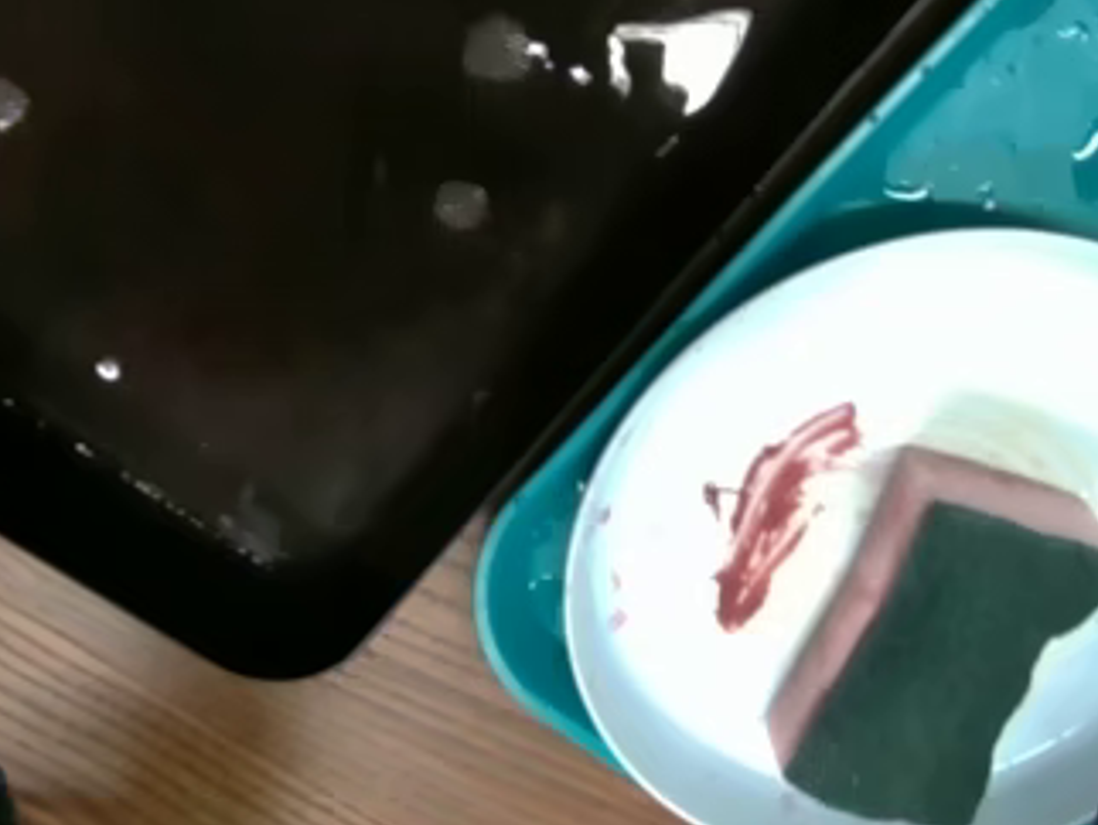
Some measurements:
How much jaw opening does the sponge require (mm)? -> Roughly 52 mm.
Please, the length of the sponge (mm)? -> 97 mm end to end.
